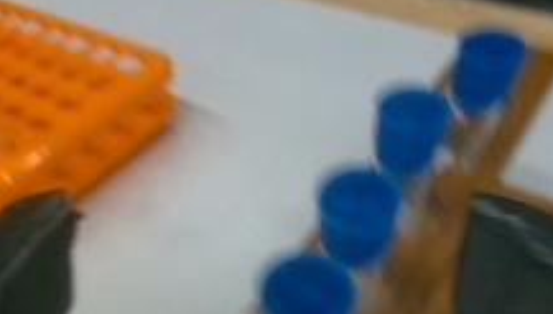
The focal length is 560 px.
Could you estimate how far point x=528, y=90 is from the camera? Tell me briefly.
In this image, the depth of point x=528, y=90 is roughly 20.4 centimeters.
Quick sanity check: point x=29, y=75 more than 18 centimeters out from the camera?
yes
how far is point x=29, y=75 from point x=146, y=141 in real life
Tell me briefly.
Point x=146, y=141 and point x=29, y=75 are 7.6 centimeters apart.
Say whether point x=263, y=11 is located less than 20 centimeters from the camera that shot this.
no
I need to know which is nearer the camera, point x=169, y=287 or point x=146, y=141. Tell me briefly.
In the depth comparison of point x=169, y=287 and point x=146, y=141, the closer one is point x=169, y=287.
